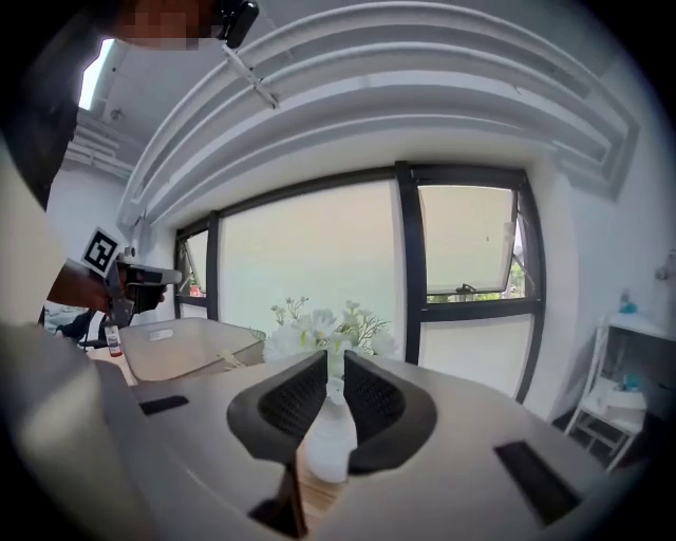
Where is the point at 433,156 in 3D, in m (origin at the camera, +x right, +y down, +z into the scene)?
(0.553, -0.668, 0.725)

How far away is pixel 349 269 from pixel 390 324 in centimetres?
41.6

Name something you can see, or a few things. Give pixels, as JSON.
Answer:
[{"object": "white bouquet", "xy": [317, 330]}]

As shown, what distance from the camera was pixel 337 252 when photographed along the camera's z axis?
1.006 m

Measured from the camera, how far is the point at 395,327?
0.893 meters

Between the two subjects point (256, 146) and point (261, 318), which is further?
point (261, 318)

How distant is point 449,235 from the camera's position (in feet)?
2.910

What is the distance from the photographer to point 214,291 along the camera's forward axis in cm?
126.7

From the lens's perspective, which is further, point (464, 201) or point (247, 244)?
point (247, 244)

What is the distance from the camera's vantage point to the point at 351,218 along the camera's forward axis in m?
0.990

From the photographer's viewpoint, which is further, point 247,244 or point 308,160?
point 247,244

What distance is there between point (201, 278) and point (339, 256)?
5.566 ft

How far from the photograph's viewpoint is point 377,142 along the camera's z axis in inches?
26.15

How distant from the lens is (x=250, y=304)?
1184 mm

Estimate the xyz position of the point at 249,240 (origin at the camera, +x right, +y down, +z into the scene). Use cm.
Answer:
(-72.9, -26.2, 120.9)

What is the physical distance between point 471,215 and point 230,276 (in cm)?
192.3

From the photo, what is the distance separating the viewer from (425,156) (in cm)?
73.6

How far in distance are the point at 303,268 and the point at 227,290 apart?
0.810m
